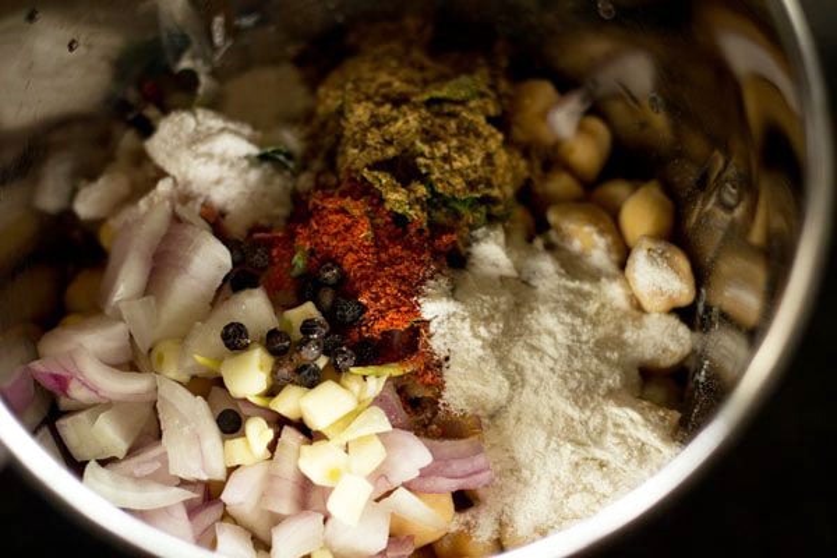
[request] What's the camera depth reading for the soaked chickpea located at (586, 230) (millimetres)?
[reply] 214 mm
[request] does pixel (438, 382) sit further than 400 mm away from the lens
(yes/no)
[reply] No
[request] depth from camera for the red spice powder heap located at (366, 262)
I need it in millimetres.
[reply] 202 mm
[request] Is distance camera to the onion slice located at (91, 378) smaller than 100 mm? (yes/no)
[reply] No
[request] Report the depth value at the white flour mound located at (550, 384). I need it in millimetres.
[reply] 199 mm
